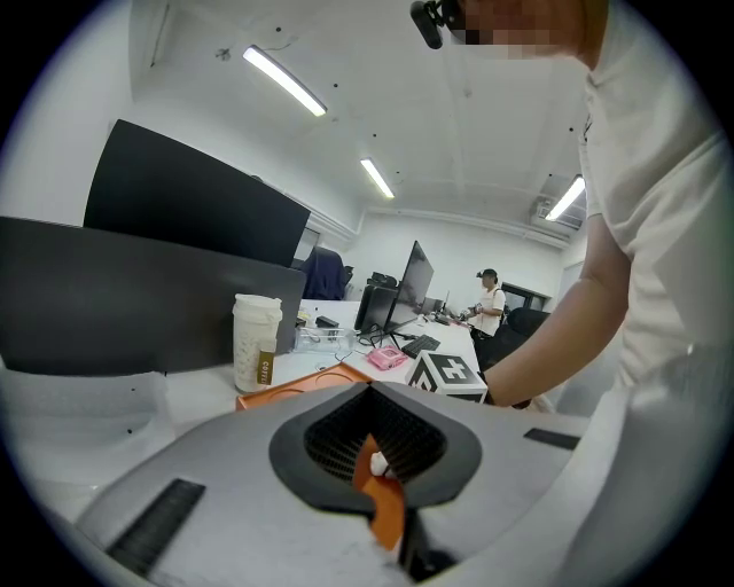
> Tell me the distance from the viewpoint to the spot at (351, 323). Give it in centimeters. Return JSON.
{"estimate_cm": 99}
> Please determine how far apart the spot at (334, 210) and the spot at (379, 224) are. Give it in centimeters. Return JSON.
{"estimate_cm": 127}
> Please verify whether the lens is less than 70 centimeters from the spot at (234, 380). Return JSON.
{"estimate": true}
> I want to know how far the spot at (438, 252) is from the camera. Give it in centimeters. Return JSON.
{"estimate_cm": 381}
